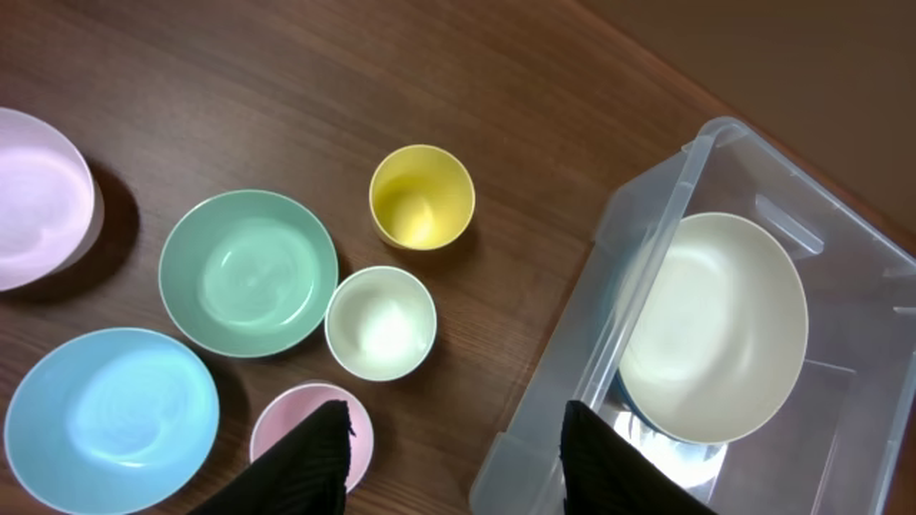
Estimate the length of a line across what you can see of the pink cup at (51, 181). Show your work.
Actual size ≈ 10.3 cm
Edge pixels: (51, 128), (51, 272)
Size in pixels = 272 - 128 = 144 px
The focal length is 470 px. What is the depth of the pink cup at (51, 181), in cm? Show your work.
Distance from the camera = focal length * actual size / size in pixels = 470 * 10.3 / 144 = 33.6 cm
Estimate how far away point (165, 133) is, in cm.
36.6
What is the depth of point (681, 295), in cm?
43.8
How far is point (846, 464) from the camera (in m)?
0.391
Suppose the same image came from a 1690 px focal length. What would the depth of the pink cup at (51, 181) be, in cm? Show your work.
Distance from the camera = focal length * actual size / size in pixels = 1690 * 10.3 / 144 = 120.9 cm
